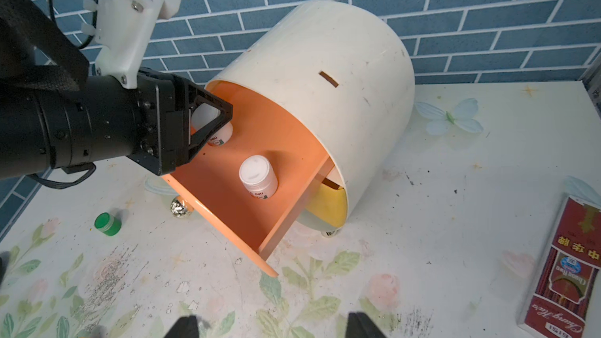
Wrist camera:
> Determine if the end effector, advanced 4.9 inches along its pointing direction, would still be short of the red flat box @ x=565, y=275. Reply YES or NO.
YES.
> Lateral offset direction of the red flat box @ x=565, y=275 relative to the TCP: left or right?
Right.
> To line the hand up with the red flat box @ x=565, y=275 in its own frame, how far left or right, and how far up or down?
14.7 inches right, 6.6 inches down.
